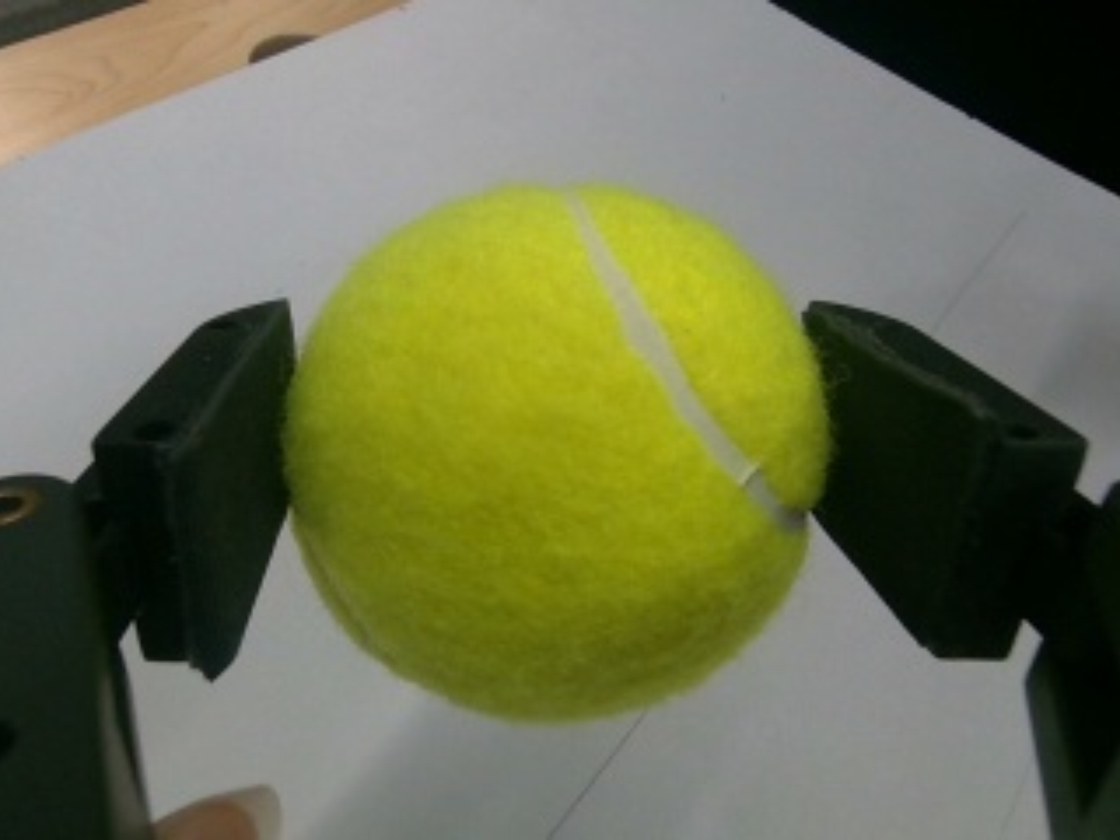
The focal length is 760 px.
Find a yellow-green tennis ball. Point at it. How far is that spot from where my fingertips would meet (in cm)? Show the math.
Where the fingertips would meet: pixel (530, 387), depth ≈ 10.8 cm
Yellow-green tennis ball: pixel (561, 348), depth ≈ 8.1 cm
Forward = object depth - fingertip depth = 8.1 - 10.8 = -2.7 cm
Right of the fingertips ≈ 0.2 cm
Down from the fingertips ≈ -0.3 cm
Total distance = √(forward² + right² + down²) = √((-2.7)² + 0.2² + (-0.3)²) = 2.7 cm
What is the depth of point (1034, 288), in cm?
34.5
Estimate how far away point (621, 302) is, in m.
0.082
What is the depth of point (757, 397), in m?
0.085
